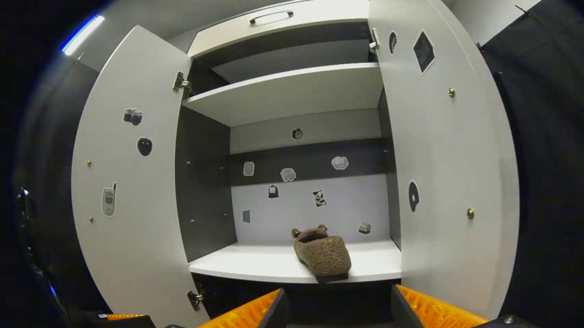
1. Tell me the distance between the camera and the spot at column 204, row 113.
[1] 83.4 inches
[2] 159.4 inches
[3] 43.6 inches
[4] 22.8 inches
[4] 22.8 inches
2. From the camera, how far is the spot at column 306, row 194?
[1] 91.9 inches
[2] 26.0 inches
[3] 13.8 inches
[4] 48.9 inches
[2] 26.0 inches
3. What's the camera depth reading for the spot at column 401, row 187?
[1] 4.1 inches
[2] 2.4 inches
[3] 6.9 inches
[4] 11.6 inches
[4] 11.6 inches
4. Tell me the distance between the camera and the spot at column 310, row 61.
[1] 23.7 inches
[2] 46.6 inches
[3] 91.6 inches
[1] 23.7 inches
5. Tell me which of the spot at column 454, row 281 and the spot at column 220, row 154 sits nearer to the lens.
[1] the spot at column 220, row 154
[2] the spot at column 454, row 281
[2] the spot at column 454, row 281
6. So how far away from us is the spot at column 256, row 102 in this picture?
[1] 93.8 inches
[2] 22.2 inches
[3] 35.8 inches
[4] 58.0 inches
[2] 22.2 inches
